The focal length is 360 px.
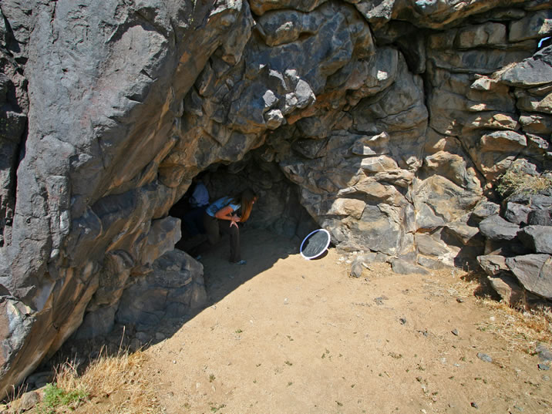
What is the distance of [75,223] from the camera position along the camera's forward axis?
10.1 ft

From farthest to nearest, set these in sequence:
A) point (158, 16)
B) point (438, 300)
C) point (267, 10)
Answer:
point (438, 300) → point (267, 10) → point (158, 16)

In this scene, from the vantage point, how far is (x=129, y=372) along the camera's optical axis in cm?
369

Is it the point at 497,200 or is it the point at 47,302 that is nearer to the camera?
the point at 47,302

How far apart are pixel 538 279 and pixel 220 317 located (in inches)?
162

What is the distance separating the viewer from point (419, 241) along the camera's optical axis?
21.5ft

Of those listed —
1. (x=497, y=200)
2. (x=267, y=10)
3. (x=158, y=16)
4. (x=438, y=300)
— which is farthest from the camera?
(x=497, y=200)

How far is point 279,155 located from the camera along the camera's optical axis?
6754 mm

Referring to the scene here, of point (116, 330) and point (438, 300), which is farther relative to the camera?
point (438, 300)

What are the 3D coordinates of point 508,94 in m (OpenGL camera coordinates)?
(3.78, 1.83, -5.86)

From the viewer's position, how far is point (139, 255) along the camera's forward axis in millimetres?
4263

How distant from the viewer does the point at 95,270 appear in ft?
12.0

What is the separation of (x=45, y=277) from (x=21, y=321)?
394 mm

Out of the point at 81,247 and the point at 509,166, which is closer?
the point at 81,247

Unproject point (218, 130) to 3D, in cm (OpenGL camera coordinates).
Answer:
(-75, 100, -469)

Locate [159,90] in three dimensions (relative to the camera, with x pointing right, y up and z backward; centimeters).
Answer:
(-103, 104, -318)

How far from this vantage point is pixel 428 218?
6699 millimetres

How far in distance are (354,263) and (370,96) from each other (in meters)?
2.89

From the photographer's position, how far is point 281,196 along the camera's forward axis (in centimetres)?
761

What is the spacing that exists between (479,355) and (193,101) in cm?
432

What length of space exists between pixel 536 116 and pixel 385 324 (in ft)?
13.5

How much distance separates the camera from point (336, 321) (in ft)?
15.5

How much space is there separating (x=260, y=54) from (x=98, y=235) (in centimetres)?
275
